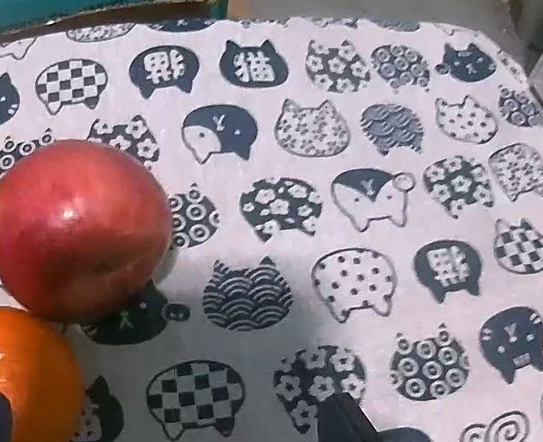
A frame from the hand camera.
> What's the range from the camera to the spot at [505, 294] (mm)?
210 mm.
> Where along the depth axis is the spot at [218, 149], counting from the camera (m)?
0.234 m.
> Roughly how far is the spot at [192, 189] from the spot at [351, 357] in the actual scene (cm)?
11.2 cm.
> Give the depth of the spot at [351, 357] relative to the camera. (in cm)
19.4 cm.
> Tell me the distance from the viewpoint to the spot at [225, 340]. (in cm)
19.0 cm.
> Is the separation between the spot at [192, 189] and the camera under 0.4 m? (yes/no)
Yes.
